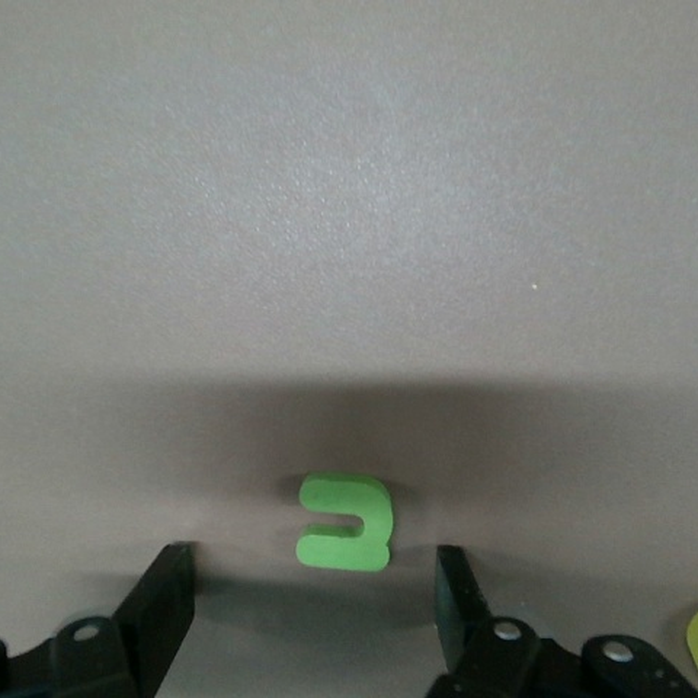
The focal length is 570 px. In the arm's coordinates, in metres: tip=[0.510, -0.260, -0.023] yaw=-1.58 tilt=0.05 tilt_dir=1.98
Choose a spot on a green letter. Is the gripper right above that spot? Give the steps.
Green letter: at (375, 522)
Where the gripper would land: (312, 568)
Gap right in the picture: about 0.019 m
Gap up in the picture: about 0.021 m
Picture right, in the arm's axes = (cos(yaw), sin(yaw)) = (cos(-1.58), sin(-1.58)) = (-0.009, -1.000)
Picture up, in the arm's axes = (-sin(yaw), cos(yaw)) = (1.000, -0.009)
Move = gap right * picture right + gap up * picture up = 0.019 * (-0.009, -1.000) + 0.021 * (1.000, -0.009) = (0.021, -0.019) m
New position = tip + move = (0.510, -0.260) + (0.021, -0.019) = (0.531, -0.279) m
Distance to move = sqrt(0.021^2 + (-0.019)^2) = 0.028 m
Lined up (within 0.02 m)? 0.028 >= 0.02, so no
